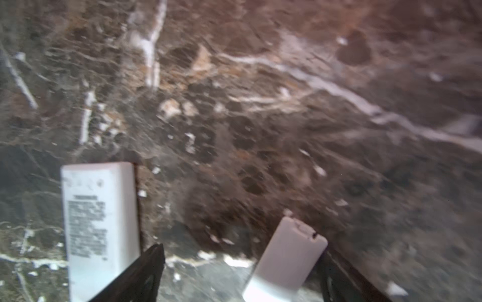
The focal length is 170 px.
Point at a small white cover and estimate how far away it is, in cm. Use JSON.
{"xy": [287, 258], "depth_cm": 8.9}
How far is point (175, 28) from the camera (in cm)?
10.9
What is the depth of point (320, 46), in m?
0.091
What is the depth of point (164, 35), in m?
0.111
